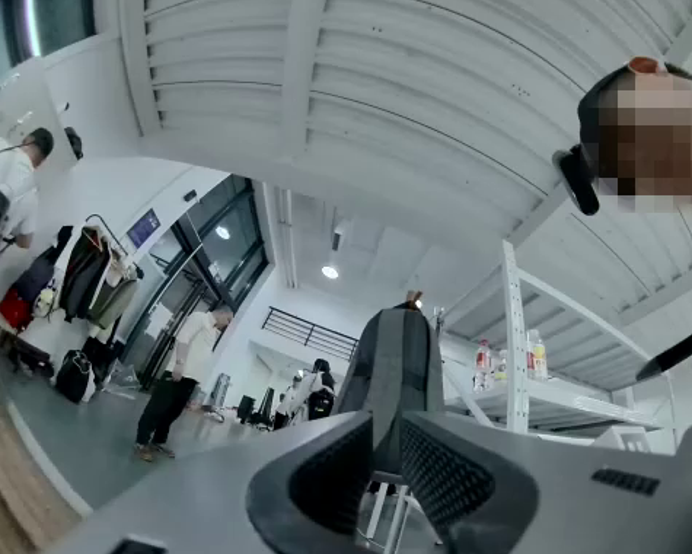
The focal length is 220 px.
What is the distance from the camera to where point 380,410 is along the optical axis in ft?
1.265

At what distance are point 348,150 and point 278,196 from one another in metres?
3.916

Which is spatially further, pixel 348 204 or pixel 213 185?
pixel 213 185

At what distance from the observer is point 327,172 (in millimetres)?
1642

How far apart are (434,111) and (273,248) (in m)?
5.787

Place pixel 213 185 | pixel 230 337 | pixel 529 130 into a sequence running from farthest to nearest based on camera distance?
pixel 230 337, pixel 213 185, pixel 529 130

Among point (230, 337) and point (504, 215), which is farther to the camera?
point (230, 337)

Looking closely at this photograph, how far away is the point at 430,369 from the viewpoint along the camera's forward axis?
480 mm

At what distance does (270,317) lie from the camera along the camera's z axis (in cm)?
737.9

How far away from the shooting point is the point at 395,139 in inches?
57.29

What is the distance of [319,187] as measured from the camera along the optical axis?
172.2 centimetres

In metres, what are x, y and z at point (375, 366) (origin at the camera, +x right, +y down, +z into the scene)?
(0.062, 0.203, 0.466)

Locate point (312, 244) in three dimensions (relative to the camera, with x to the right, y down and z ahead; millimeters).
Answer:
(-996, -973, 6623)

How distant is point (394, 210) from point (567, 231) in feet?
4.910

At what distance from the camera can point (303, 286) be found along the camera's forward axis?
26.834 ft

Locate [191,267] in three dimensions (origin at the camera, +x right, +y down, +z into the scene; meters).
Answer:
(-2.980, -0.244, 3.978)

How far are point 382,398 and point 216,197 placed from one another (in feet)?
15.830

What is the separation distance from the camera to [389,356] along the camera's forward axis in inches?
19.15

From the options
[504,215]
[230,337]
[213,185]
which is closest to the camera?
[504,215]

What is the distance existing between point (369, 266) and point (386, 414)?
243.73 inches

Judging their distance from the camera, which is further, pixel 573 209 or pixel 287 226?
pixel 287 226

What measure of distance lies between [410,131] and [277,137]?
1.056 metres

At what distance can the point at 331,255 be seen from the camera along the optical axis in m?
6.749
